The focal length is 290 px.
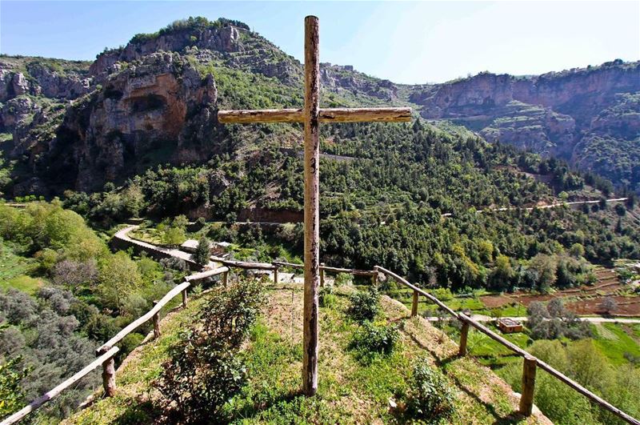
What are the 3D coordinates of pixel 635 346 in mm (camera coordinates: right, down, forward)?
(34202, 14478, 31578)

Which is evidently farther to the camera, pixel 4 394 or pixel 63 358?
pixel 63 358

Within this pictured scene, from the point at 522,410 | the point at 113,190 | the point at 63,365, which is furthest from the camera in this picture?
the point at 113,190

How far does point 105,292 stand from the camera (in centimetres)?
2431

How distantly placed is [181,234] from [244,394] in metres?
37.7

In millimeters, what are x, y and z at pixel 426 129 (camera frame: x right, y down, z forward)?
(28336, -22075, 77312)

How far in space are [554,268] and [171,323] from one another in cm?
5265

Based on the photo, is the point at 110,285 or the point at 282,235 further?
the point at 282,235

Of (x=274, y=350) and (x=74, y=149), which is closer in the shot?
(x=274, y=350)

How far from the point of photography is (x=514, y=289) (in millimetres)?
41281

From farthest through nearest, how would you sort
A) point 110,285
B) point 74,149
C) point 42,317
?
point 74,149, point 110,285, point 42,317

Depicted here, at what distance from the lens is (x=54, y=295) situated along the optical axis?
2114 cm

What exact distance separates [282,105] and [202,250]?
3951 centimetres

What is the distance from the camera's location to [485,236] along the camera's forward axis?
4434cm

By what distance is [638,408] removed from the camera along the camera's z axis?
13047mm

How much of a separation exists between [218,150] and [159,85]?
20.3 metres

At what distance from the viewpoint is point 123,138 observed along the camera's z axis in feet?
195

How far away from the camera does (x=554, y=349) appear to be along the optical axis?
21.2 m

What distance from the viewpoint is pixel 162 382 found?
465cm

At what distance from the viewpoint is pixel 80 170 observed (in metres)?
57.6

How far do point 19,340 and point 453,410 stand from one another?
2141cm

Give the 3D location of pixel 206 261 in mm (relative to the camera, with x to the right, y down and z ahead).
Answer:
(-11938, 5111, 30516)

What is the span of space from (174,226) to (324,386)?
42.8 meters
